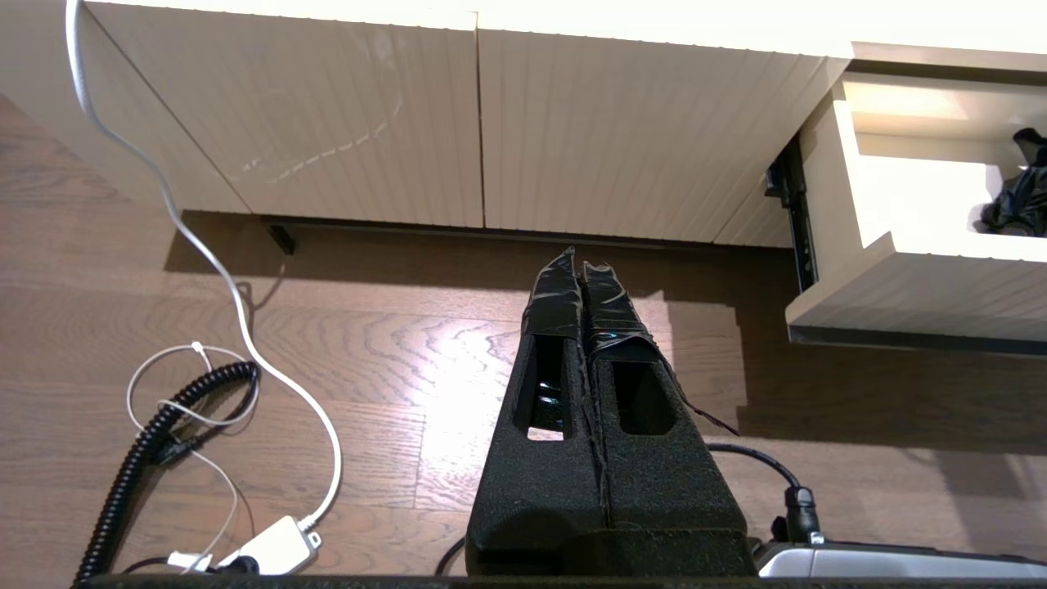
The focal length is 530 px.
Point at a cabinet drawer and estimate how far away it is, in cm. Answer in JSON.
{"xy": [906, 146], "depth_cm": 54.5}
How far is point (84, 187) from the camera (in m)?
0.825
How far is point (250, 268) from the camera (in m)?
0.802
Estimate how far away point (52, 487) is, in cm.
70.1
